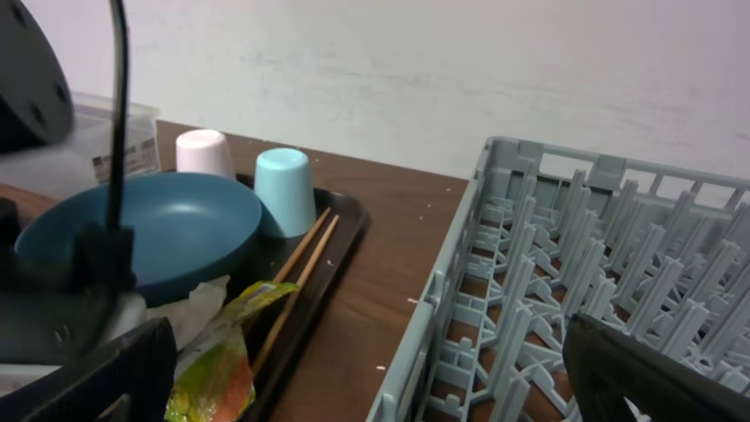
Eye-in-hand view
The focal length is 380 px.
- end effector lateral offset to the black tray at pixel <272, 250>: left by 10.8 centimetres
- the black tray at pixel <272, 250> along-axis offset from the fingertips: 27.8 centimetres
